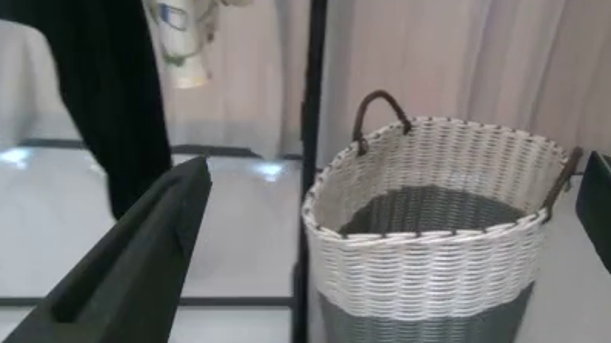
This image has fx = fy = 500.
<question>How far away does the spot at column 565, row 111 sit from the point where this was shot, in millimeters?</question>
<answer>approx. 1624 millimeters</answer>
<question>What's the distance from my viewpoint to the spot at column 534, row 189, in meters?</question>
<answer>approx. 0.907 meters</answer>
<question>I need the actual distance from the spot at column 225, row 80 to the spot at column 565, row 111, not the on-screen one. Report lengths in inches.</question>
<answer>approx. 44.9 inches</answer>
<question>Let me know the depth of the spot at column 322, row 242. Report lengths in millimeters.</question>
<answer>approx. 626 millimeters</answer>
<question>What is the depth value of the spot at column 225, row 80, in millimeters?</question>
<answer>approx. 1626 millimeters</answer>
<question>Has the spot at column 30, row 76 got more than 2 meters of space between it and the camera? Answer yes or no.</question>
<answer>no</answer>
